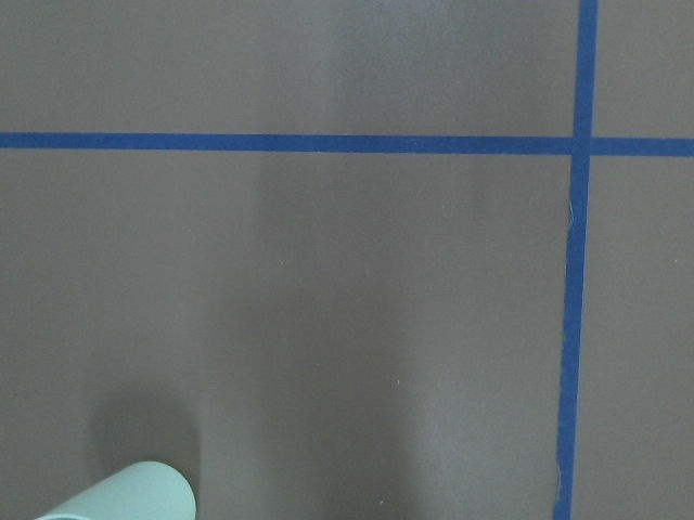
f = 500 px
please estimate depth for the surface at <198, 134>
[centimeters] 31 cm
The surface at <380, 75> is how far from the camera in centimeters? 29 cm
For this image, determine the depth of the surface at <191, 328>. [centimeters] 31 cm
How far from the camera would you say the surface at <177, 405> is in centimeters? 31 cm
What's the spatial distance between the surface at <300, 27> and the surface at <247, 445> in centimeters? 26 cm
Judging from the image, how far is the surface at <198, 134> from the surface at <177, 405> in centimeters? 17 cm
